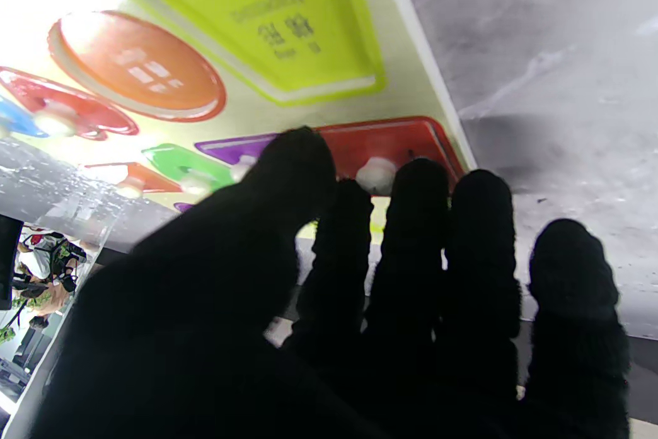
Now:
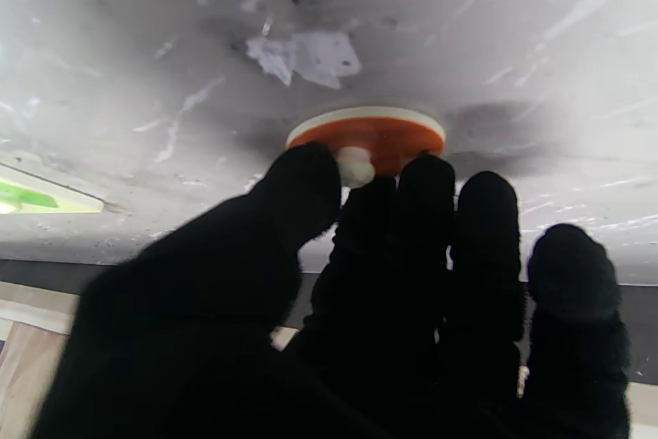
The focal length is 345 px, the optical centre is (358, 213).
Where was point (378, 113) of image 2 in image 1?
moved
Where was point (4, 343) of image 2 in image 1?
hidden
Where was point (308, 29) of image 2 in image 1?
out of view
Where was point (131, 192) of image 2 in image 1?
hidden
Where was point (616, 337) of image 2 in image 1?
on the gripper
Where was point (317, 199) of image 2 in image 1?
on the gripper
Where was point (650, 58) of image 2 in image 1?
out of view
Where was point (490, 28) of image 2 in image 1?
out of view
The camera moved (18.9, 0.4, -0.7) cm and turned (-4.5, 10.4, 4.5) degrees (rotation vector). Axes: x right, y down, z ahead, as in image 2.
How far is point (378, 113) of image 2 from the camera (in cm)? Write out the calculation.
Match in image 1: it moved, so can't triangulate
Depth: about 9.0 cm
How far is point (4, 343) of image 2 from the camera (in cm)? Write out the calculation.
Match in image 1: hidden, so can't triangulate
Depth: about 60.9 cm
